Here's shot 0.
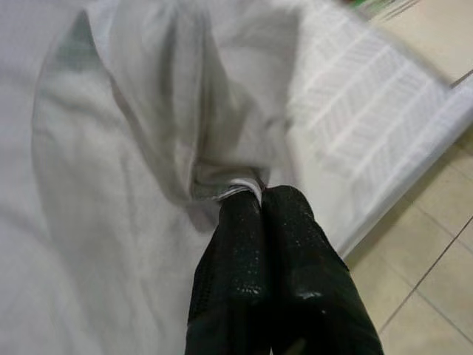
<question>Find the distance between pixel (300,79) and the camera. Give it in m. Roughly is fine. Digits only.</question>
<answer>0.33</answer>
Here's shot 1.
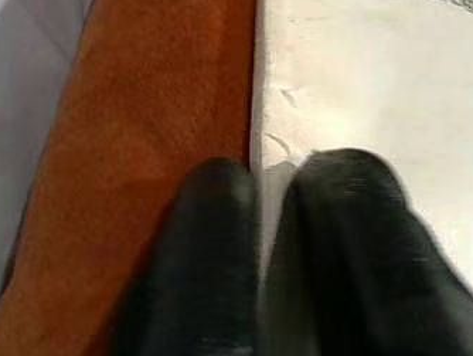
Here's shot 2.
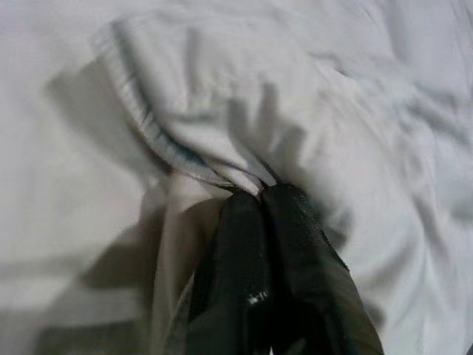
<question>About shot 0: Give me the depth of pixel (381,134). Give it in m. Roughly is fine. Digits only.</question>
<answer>0.31</answer>
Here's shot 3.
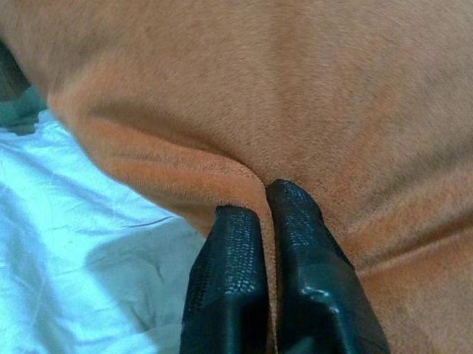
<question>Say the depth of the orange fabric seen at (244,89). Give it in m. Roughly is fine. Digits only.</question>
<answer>0.09</answer>
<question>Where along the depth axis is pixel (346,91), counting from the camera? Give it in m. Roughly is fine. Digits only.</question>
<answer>0.09</answer>
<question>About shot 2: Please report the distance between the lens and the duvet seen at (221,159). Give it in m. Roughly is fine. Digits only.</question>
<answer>0.09</answer>
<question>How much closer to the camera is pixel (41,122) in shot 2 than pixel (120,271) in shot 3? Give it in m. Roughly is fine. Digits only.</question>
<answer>0.30</answer>
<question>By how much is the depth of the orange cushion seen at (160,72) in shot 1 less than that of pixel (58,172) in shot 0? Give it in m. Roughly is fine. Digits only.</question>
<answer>0.15</answer>
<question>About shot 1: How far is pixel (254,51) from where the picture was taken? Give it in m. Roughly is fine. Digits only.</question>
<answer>0.12</answer>
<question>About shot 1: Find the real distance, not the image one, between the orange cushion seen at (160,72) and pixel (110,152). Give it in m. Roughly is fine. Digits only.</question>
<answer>0.02</answer>
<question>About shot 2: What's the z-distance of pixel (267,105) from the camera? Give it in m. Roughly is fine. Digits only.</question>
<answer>0.09</answer>
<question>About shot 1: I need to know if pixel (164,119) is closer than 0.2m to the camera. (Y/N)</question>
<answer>Y</answer>
